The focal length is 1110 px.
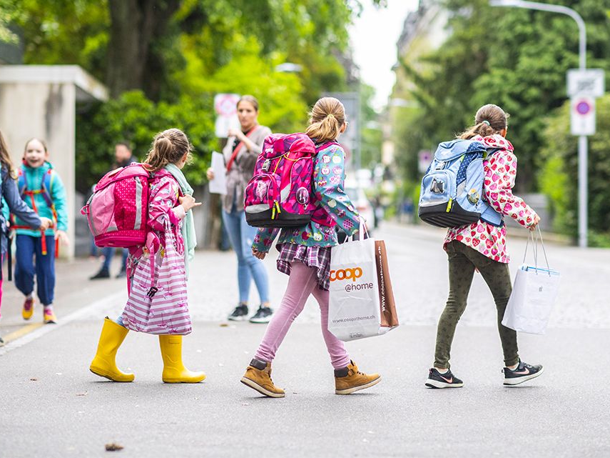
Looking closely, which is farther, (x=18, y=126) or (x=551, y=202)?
(x=551, y=202)

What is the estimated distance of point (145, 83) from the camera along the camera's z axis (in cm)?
2616

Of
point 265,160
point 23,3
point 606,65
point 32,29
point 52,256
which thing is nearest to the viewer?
point 265,160

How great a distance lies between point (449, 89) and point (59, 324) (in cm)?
3929

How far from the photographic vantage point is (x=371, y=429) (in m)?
5.50

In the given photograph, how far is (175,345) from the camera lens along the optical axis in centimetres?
685

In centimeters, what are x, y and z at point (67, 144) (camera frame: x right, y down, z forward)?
(-456, -162, 2135)

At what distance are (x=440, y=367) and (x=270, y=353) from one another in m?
1.14

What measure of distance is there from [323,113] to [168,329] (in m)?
1.59

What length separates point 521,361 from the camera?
7.11 metres

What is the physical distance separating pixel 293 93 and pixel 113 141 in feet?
45.2

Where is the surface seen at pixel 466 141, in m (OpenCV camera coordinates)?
(0.98, -0.53, 6.68)

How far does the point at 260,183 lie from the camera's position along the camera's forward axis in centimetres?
631

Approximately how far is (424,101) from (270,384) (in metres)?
43.1

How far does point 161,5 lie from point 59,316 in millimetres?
15052

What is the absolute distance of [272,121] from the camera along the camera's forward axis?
1213 inches

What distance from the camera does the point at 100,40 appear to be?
3069cm

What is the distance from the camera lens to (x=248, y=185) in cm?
636

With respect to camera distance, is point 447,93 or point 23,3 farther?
point 447,93

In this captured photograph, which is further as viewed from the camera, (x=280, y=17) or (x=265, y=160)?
(x=280, y=17)

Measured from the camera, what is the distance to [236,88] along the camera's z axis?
32.1 m

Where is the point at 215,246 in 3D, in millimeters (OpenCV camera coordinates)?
(-2112, 402, 26050)

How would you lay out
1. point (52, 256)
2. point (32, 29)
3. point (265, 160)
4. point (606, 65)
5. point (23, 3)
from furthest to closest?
1. point (606, 65)
2. point (32, 29)
3. point (23, 3)
4. point (52, 256)
5. point (265, 160)
